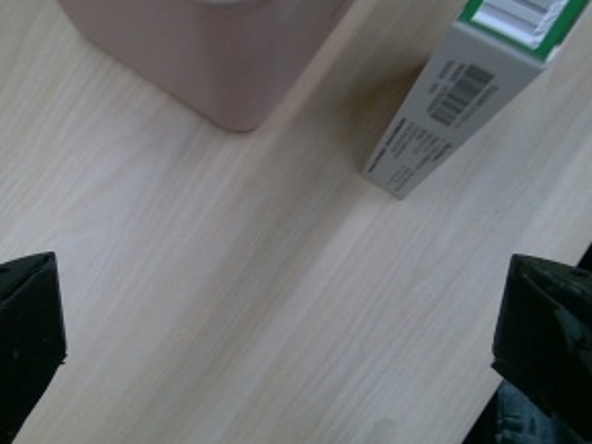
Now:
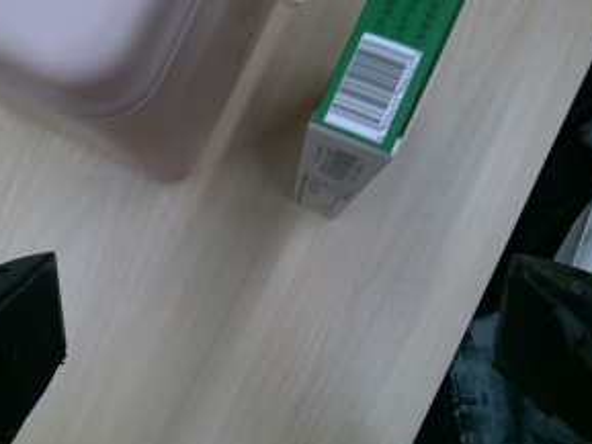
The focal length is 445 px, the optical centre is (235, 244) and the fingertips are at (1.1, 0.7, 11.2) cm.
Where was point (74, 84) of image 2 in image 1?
out of view
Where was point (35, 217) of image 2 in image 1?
[89, 149]
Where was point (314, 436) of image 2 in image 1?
[336, 441]
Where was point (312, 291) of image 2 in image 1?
[366, 272]
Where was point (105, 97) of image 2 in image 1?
out of view
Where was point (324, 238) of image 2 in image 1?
[388, 218]
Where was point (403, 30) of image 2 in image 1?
out of view
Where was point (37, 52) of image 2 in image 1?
out of view
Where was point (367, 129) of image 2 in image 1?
[521, 33]
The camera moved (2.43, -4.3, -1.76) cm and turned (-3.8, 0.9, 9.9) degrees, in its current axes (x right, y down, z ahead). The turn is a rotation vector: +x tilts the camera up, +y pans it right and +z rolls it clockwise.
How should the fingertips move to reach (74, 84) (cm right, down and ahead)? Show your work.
Match in image 1: out of view, so can't triangulate
Depth by eye ≈ 13.9 cm
Right of the camera = (x - centre x) × depth / focal length = (74 - 235) × 13.9 / 445 = -5.0 cm
Down from the camera = (y - centre y) × depth / focal length = (84 - 244) × 13.9 / 445 = -5.0 cm
From the fingertips = (right, down, depth) - fingertips = (-5.0, -5.0, 13.9) - (1.1, 0.7, 11.2) = (-6.1, -5.7, 2.7) cm
Would closing now pinch that exact spot? no
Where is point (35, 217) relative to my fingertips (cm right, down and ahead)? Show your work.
Match in image 1: (89, 149)
Lens distortion: small
With the camera's turn undone = (89, 149) rotated by (3.8, -0.9, -9.9) degrees = (62, 145)
Disparity in y = 145 - 217 = -72 px
Pixels from centre = 145 - 244 = -99 px
Depth = (focal length × move down - pixels from centre × move ahead) / disparity = (445 × (-4.3) - (-99) × (-1.76)) / (-72) = (-1913.5 - 174.24) / (-72) = -2087.74 / (-72) = 29.0 cm
Right of the camera = (x - centre x) × depth / focal length = (35 - 235) × 29.0 / 445 = -13.0 cm
Down from the camera = (y - centre y) × depth / focal length = (217 - 244) × 29.0 / 445 = -1.8 cm
From the fingertips = (right, down, depth) - fingertips = (-13.0, -1.8, 29.0) - (1.1, 0.7, 11.2) = (-14.1, -2.5, 17.8) cm
Would closing now pinch that exact spot? no
